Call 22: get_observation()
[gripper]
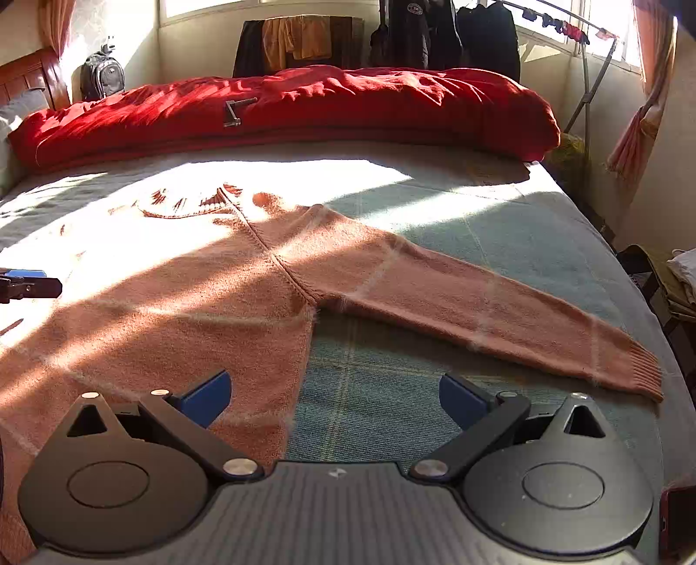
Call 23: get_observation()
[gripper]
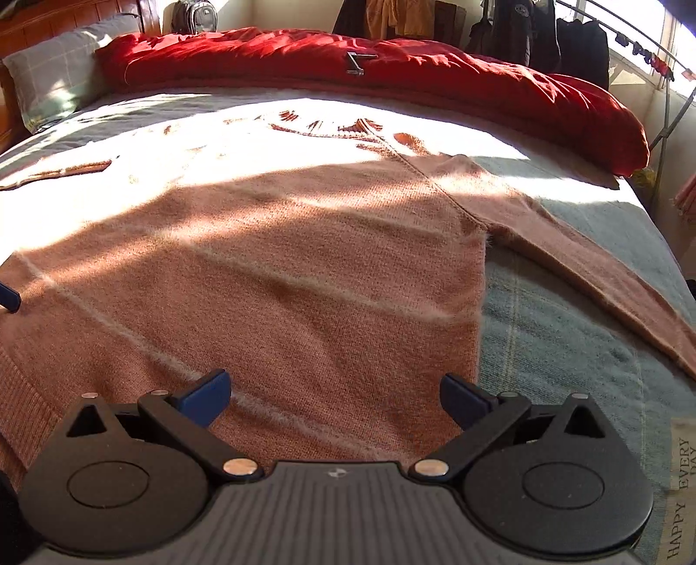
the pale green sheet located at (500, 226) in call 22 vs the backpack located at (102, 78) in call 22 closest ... the pale green sheet
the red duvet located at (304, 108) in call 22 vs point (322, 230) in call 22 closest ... point (322, 230) in call 22
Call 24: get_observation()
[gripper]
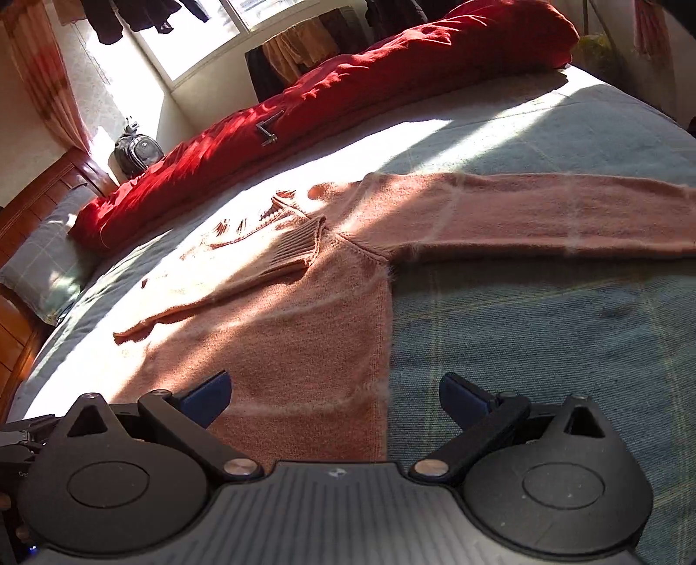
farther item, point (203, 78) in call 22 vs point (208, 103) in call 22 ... point (203, 78) in call 22
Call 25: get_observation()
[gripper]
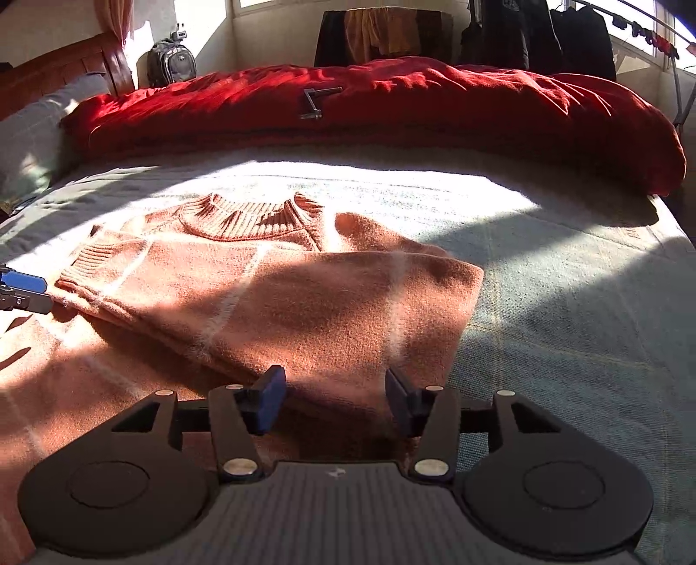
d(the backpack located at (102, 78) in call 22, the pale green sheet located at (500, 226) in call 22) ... 80.6 in
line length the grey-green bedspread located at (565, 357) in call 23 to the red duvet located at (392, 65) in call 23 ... 27.1 in
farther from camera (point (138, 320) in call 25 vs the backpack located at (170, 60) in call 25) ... the backpack located at (170, 60) in call 25
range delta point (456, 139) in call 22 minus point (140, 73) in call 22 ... -38.7 in
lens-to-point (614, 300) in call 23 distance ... 9.3 in
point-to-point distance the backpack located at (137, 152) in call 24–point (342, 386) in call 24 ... 79.8 in
